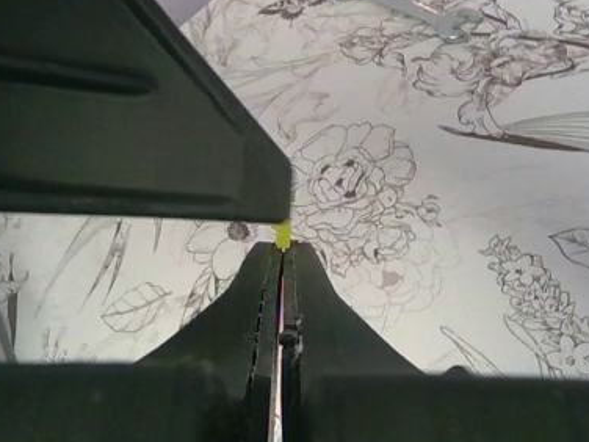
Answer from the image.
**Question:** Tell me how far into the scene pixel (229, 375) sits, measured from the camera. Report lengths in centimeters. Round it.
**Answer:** 7 centimeters

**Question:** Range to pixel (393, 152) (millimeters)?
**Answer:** 420 millimeters

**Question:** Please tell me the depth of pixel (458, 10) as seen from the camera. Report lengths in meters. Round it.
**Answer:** 0.48 meters

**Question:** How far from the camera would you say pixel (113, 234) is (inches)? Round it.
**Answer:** 20 inches

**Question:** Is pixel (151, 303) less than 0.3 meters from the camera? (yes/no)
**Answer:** No

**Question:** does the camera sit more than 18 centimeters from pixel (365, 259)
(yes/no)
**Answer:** Yes

